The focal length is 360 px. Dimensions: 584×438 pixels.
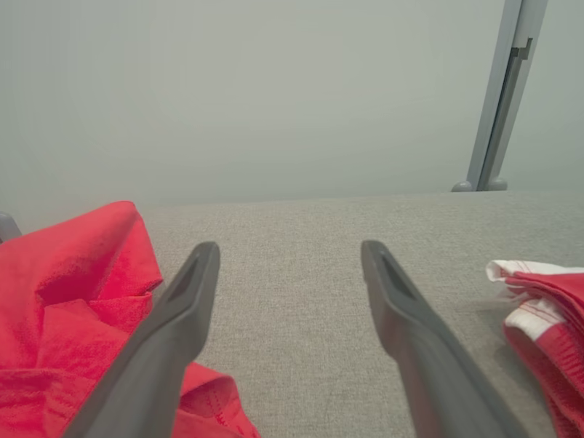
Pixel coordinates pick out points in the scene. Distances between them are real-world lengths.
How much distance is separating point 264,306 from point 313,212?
161 millimetres

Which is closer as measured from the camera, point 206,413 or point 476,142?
point 206,413

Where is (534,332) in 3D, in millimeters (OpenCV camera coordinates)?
(130, 61, 186)

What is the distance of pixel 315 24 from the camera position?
0.585m

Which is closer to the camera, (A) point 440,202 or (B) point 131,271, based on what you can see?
(B) point 131,271

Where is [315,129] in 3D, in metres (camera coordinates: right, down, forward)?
(0.044, -0.166, 0.673)

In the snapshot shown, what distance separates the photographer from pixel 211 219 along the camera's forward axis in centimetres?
41.5

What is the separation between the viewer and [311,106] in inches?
25.66

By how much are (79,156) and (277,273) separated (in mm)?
573

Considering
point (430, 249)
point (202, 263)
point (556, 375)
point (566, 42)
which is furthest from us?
point (566, 42)

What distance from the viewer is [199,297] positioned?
8.3cm

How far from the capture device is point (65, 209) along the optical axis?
0.745 m

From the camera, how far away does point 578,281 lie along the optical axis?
0.699ft

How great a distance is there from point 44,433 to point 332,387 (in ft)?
0.479

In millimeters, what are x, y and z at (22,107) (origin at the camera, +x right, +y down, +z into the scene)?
(-485, -201, 635)

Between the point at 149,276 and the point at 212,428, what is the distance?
124mm

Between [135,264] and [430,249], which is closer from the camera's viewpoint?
[135,264]

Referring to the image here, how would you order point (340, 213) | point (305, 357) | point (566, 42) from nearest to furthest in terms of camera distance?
point (305, 357) < point (340, 213) < point (566, 42)

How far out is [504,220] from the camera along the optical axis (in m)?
0.363

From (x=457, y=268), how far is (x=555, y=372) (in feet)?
0.391

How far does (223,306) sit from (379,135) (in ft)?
1.685

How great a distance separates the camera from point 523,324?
19.2 centimetres

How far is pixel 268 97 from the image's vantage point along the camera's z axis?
64.2 centimetres
